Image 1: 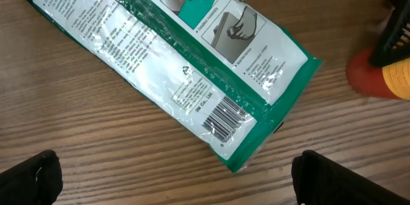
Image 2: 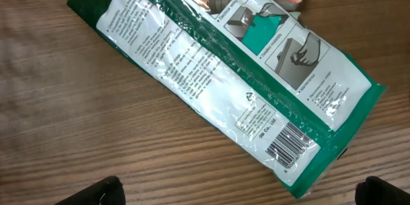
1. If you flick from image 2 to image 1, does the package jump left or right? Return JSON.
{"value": "left"}
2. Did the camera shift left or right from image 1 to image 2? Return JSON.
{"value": "left"}
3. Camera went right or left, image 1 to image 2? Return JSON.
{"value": "left"}
